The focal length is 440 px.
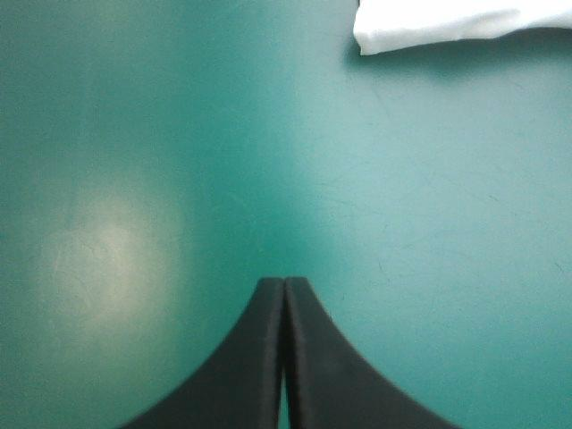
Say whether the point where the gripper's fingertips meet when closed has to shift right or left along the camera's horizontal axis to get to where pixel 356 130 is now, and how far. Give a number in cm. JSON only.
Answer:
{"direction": "right", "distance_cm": 4.7}

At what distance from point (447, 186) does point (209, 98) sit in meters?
0.17

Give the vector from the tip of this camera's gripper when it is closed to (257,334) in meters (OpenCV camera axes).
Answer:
(-0.006, -0.004, -0.034)

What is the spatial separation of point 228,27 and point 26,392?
27.3cm

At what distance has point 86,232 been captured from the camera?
0.965 ft

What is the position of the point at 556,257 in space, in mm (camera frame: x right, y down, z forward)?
(174, 42, 284)

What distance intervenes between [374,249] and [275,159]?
8.8 cm

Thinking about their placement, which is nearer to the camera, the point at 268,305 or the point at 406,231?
the point at 268,305

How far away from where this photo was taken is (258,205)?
29.1cm

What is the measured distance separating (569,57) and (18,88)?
361 millimetres

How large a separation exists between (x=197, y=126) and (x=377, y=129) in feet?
0.39

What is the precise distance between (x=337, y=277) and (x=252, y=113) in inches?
4.79

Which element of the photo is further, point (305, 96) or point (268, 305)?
point (305, 96)

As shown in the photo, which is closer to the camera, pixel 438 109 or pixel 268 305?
pixel 268 305

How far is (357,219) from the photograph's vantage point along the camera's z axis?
28.8cm

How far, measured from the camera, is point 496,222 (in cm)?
28.5

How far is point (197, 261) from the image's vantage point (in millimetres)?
291

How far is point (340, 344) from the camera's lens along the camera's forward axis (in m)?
0.08

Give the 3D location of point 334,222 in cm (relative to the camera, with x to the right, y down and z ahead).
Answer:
(3.4, 1.9, 28.8)

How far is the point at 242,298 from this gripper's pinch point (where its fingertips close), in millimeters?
175

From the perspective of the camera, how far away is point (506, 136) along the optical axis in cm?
28.7

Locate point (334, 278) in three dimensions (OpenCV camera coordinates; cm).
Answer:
(3.4, 5.6, 28.8)

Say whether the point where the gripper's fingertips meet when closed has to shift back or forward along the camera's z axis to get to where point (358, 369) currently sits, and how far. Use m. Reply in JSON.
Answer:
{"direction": "back", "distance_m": 0.045}

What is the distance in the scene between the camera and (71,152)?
0.971 feet

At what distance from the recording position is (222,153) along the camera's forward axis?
29.2 centimetres
